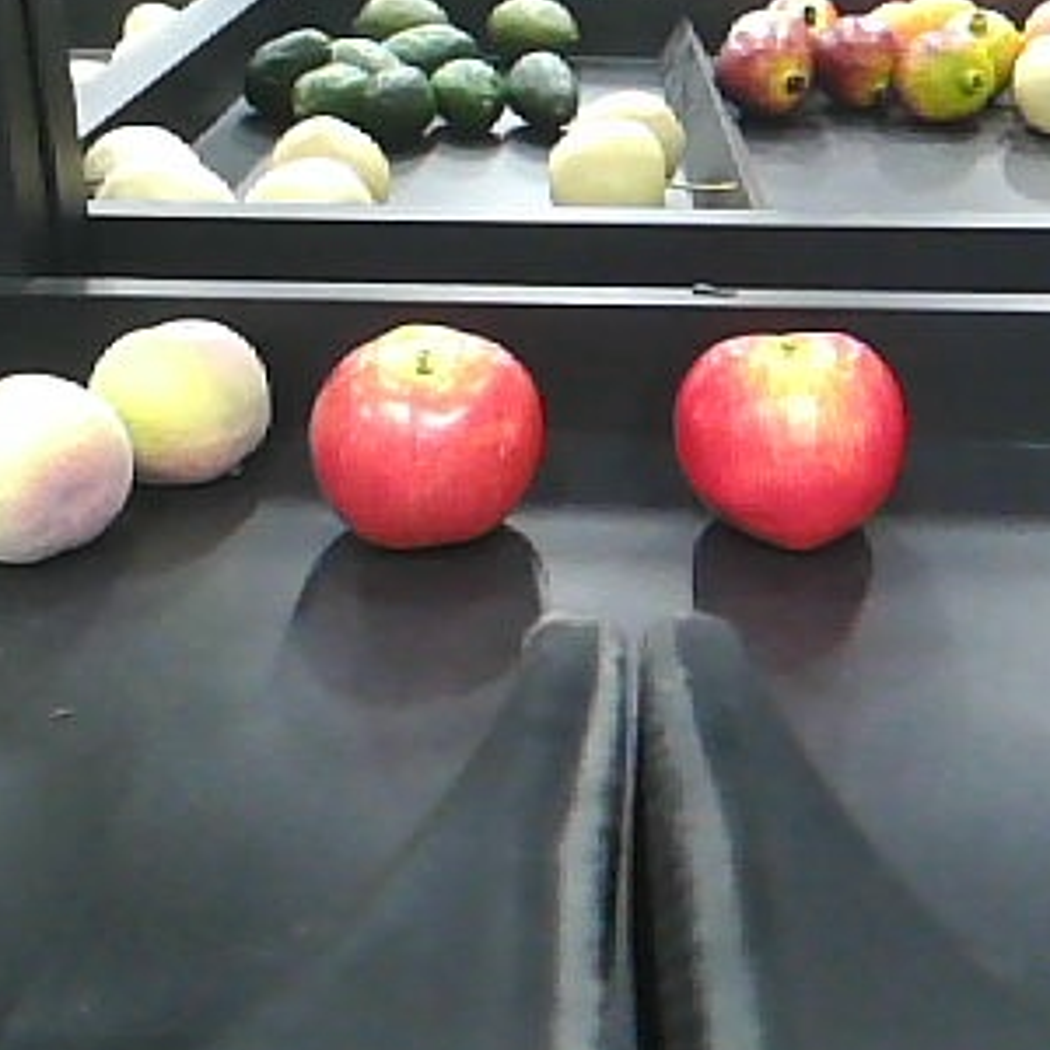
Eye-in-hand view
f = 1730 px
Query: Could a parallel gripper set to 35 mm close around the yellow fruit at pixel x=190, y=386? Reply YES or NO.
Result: NO
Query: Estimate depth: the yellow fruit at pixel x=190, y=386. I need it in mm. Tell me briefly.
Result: The camera sees the yellow fruit at pixel x=190, y=386 at a depth of 767 mm.
